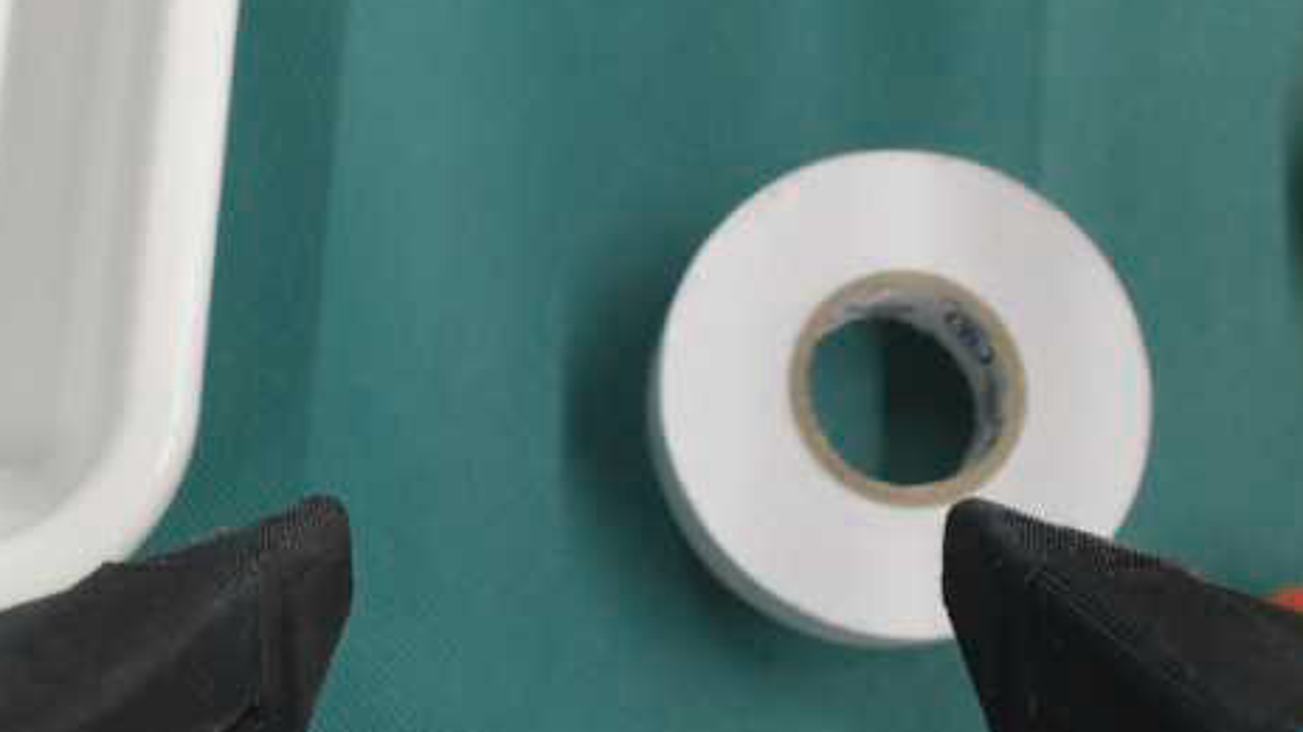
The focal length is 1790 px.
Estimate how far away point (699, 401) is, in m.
0.266
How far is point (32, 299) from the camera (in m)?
0.275
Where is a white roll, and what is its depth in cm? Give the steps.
Location: (930, 240)
Edges: (681, 522), (1103, 256)
Span in the image = sqrt((1103 - 681)**2 + (522 - 256)**2) = 499 px
Physical span ~ 7.8 cm
Distance = focal length * physical span / span in the image = 1790 * 7.8 / 499 = 28.0 cm
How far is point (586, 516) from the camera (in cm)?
27.8
